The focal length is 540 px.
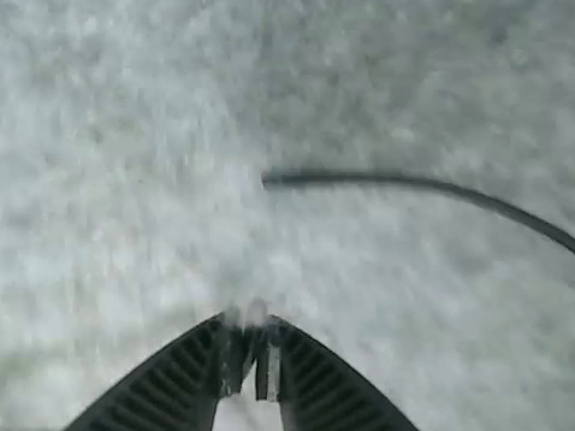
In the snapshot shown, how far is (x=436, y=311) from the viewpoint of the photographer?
0.556 feet

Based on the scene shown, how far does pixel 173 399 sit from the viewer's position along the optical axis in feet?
0.324

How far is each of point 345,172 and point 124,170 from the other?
0.065 meters

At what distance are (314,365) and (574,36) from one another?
4.04 inches

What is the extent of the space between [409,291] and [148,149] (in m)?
0.089

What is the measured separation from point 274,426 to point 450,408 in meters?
0.060

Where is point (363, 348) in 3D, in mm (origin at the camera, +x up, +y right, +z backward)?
(-43, 25, -176)

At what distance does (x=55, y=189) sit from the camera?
0.538ft

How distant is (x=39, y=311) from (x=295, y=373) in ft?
0.362

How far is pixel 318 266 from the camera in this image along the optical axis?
16.7 centimetres

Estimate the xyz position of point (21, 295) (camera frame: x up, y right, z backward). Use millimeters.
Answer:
(-26, -88, -178)

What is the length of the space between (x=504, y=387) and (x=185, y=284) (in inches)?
4.27

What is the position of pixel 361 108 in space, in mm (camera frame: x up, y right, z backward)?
(29, 20, -149)

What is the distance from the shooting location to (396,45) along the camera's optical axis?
14.2 centimetres

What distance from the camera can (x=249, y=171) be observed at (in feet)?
0.516

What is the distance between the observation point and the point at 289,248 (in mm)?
165

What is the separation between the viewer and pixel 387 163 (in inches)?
6.05

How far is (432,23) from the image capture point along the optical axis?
140 mm
